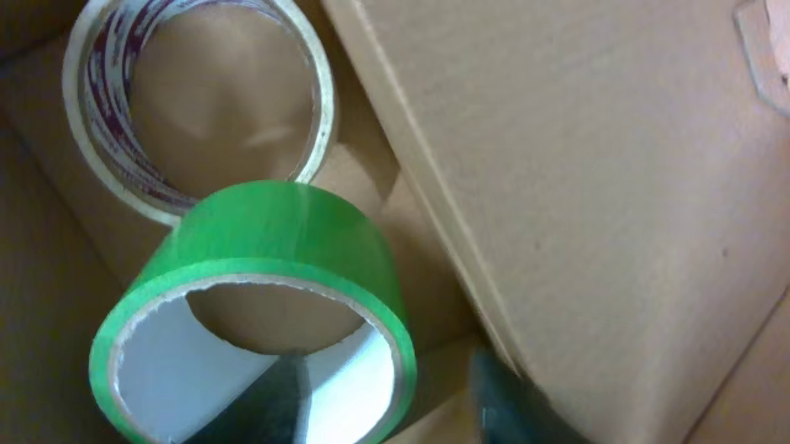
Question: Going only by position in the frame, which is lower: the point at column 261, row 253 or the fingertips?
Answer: the fingertips

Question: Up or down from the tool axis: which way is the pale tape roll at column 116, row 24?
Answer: up

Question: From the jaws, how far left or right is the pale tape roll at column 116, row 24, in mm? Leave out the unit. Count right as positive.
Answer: -97

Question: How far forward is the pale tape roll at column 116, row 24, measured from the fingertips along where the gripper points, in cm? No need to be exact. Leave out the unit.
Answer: 8

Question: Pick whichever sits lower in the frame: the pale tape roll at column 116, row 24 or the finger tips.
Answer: the finger tips

